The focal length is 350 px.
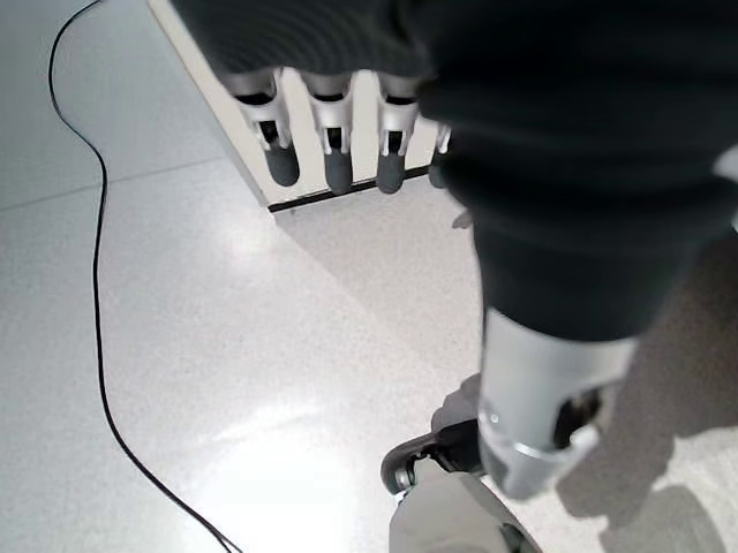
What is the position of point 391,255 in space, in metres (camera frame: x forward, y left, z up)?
(0.625, -0.050, 0.086)

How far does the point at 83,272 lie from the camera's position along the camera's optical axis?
0.657 metres

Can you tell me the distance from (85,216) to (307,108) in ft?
1.684

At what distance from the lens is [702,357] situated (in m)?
0.535

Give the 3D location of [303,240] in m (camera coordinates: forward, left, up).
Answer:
(0.645, 0.109, 0.116)

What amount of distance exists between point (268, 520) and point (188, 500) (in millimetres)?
125

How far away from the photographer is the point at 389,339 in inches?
22.78

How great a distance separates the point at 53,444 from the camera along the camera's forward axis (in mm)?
567

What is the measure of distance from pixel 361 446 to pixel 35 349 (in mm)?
587

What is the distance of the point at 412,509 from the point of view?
0.922 feet

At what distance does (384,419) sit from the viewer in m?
0.540

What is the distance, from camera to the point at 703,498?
1.569ft

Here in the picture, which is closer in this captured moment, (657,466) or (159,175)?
(657,466)

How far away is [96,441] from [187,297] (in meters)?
0.262

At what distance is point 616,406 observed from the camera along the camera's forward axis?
20.70 inches

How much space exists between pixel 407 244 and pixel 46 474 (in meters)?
0.686

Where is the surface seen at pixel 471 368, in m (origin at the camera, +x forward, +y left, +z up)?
(0.557, -0.170, -0.102)

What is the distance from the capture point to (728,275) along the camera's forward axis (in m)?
0.561

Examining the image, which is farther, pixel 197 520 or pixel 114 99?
pixel 114 99

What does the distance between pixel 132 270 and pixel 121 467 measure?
333 mm
